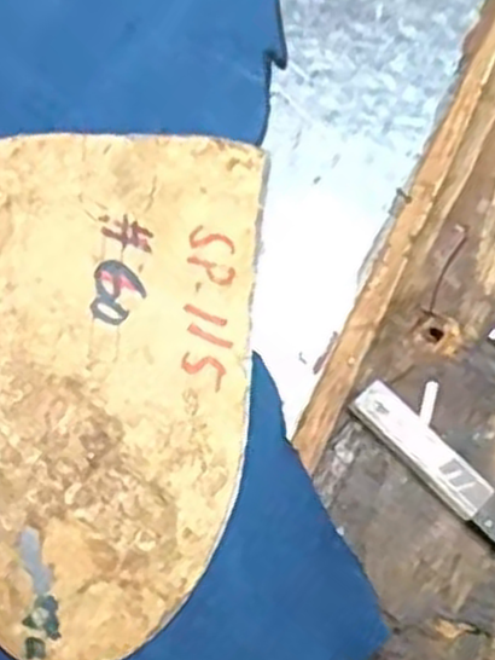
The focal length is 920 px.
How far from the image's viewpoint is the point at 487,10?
1.866 ft

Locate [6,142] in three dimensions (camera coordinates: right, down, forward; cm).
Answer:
(-13.3, -10.3, 51.3)

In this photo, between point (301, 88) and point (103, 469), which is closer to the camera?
point (103, 469)

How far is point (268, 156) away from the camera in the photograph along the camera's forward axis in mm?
525

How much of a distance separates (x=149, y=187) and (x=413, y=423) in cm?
18.9

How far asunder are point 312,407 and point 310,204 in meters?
0.115

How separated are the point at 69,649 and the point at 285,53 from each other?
1.137 feet

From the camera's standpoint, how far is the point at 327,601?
17.15 inches

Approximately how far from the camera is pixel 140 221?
19.56 inches

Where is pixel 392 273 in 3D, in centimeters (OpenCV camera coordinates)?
(7.5, -2.8, 50.7)

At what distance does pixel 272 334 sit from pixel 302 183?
0.091 m

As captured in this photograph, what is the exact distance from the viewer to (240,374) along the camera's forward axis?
1.541 ft

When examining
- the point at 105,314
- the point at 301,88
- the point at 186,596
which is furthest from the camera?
the point at 301,88

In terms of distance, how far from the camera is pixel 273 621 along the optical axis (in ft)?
1.405

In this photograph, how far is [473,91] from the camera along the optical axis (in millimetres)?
550

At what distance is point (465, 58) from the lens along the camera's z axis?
555 millimetres

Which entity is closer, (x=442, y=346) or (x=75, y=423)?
(x=75, y=423)

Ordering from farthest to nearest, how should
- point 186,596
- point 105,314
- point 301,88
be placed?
point 301,88 → point 105,314 → point 186,596

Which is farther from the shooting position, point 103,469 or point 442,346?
point 442,346

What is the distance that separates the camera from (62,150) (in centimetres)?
51.5

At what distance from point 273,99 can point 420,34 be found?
92mm

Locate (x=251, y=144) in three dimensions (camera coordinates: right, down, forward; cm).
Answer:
(0.1, -10.0, 52.7)

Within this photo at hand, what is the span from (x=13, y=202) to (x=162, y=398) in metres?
0.139
